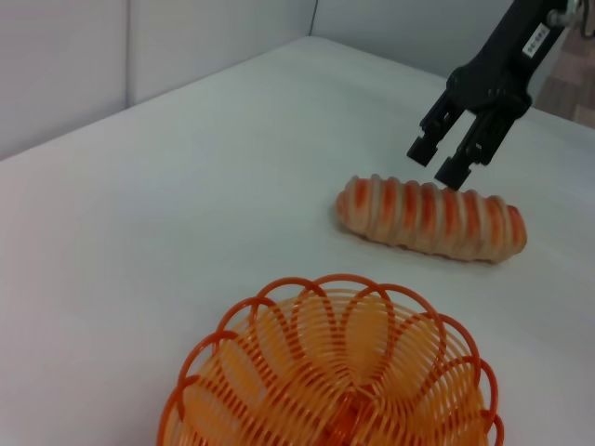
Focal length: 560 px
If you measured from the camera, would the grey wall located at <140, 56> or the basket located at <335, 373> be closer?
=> the basket
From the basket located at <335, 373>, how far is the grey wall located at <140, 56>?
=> 34.4 centimetres
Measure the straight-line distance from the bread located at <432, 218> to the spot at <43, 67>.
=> 29.7 centimetres
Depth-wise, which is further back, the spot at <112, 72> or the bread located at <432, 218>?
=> the spot at <112, 72>
